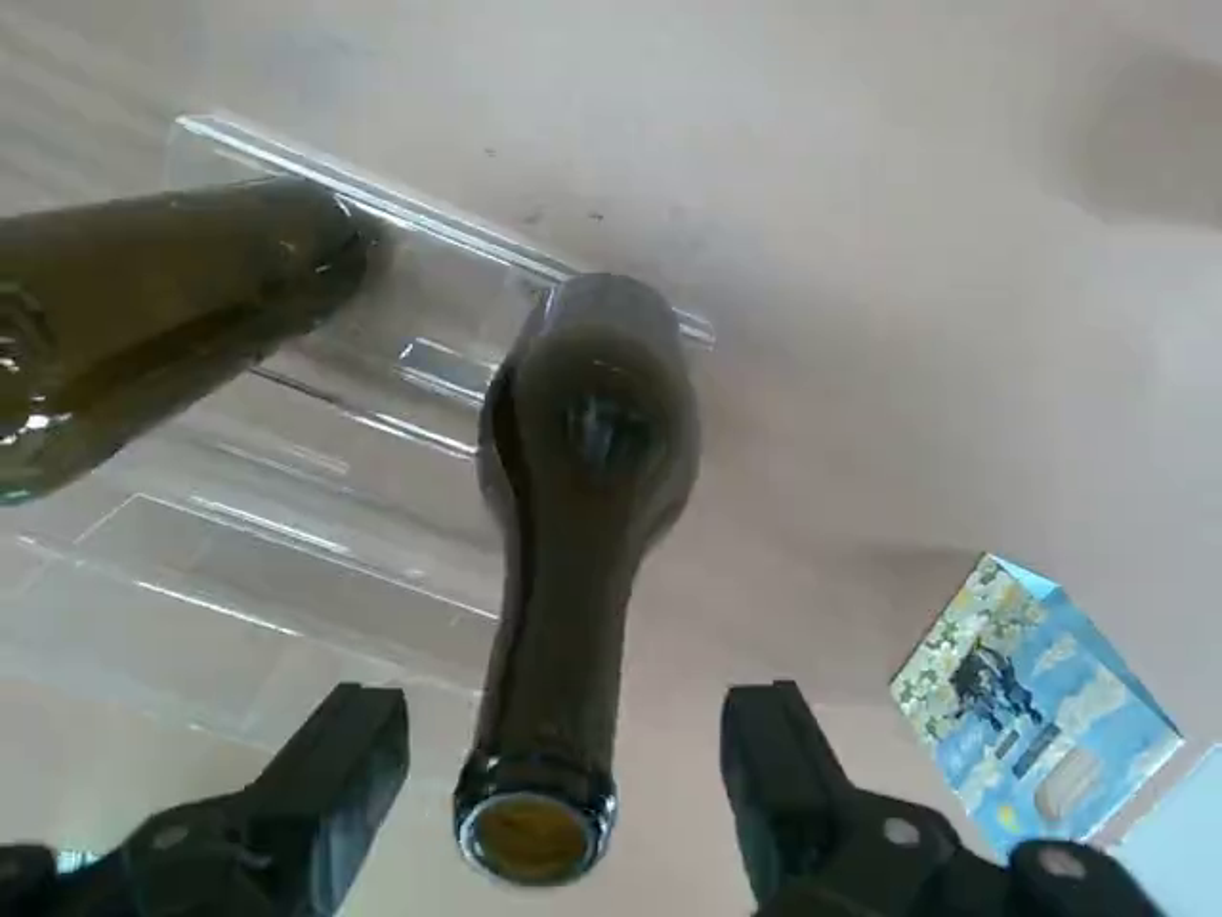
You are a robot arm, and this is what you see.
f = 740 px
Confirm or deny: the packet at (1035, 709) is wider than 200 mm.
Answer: No.
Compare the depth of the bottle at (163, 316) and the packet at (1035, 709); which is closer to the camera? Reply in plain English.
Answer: Weighing the bottle at (163, 316) against the packet at (1035, 709) for camera distance, the nearer is the bottle.
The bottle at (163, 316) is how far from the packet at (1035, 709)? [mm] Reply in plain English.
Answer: distance from the packet at (1035, 709) to the bottle at (163, 316) is roughly 447 mm
